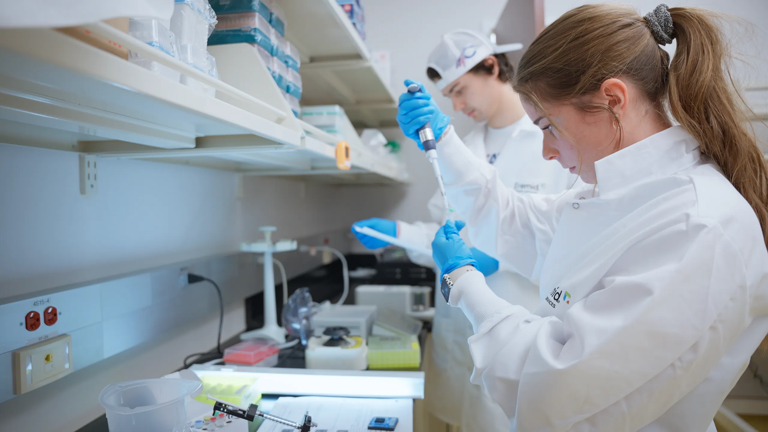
Operator: Is the white baseball cap seen at <462, 55> less than 0.8 metres from the camera? Return a boolean.
Robot: False
Operator: What is the distance between the camera and the blue glove on hand seen at <420, 114>? Use a full sentence.
Robot: By my estimate, the blue glove on hand seen at <420, 114> is 1.054 metres from the camera.
Operator: how much deeper in the frame is pixel <595, 79> than pixel <52, 8>
Use a full sentence.
Robot: Relative to pixel <52, 8>, pixel <595, 79> is further back by 0.295 metres.
Operator: Depth to the laboratory instrument seen at <431, 150>, please. Use a full sentence.
Robot: The estimated depth of the laboratory instrument seen at <431, 150> from the camera is 1.036 metres.
